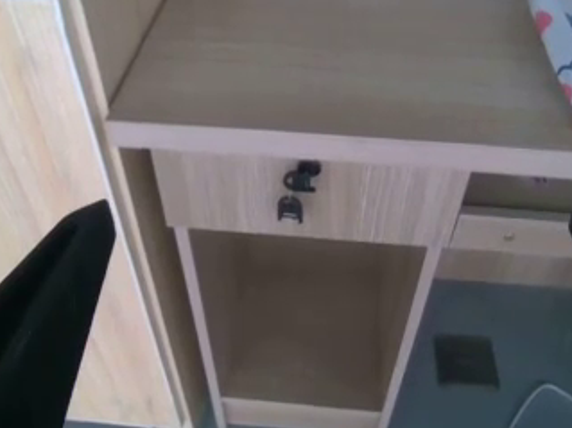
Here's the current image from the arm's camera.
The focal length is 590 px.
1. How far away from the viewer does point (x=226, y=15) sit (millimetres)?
641
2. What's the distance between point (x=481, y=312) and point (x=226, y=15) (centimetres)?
84.4
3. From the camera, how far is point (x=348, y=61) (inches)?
23.2
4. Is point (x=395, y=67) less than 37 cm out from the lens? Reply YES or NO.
NO
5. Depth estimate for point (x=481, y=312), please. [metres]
1.210
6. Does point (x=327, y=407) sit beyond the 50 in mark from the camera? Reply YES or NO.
NO
